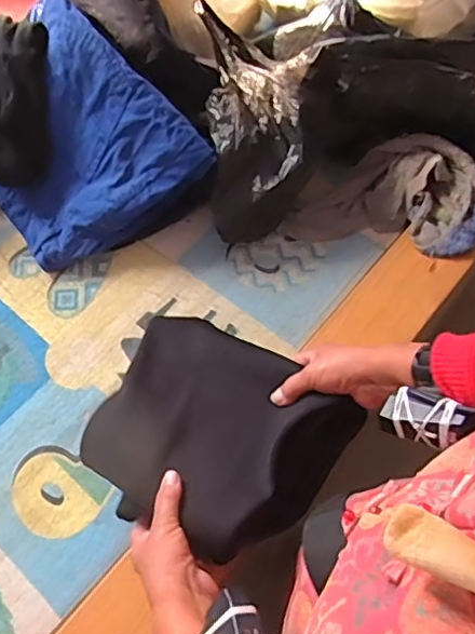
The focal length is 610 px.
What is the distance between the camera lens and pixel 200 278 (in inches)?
32.35

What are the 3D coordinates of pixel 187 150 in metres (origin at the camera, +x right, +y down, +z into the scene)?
(-0.064, -0.208, 0.741)

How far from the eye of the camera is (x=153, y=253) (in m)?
0.834

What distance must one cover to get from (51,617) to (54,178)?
1.768ft

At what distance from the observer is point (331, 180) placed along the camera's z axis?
910 millimetres

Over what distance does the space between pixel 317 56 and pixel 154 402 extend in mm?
483

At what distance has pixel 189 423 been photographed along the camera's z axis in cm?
62.5

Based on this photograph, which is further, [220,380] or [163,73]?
[163,73]

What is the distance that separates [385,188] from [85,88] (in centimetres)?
42.5

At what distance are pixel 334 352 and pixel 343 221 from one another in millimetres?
295

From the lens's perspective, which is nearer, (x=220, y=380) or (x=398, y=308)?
(x=220, y=380)

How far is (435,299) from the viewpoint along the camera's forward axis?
0.802 metres

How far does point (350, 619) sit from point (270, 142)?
59.5cm

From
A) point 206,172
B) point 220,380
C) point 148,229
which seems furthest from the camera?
point 148,229

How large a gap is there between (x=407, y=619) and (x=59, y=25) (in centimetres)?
72.1

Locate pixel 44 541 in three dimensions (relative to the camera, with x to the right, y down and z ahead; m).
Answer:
(-0.215, 0.246, 0.665)

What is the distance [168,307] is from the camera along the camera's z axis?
0.801 meters

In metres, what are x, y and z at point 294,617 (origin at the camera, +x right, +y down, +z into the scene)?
(0.039, 0.220, 0.471)

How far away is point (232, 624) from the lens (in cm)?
43.3

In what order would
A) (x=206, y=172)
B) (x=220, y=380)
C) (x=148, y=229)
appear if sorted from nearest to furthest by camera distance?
(x=220, y=380), (x=206, y=172), (x=148, y=229)

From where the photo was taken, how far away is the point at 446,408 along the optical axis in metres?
0.511

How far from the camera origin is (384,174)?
861 mm
